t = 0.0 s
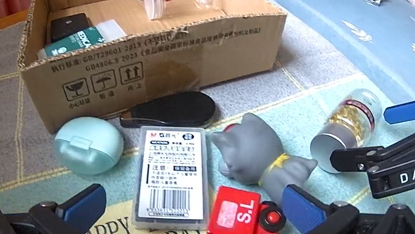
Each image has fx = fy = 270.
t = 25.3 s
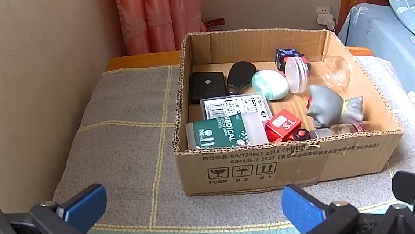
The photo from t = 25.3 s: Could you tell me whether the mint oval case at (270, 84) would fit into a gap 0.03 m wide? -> No
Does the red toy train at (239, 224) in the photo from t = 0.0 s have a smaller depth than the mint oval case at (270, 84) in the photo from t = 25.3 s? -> Yes
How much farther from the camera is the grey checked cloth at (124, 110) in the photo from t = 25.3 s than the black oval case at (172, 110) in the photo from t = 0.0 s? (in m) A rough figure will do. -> 0.16 m
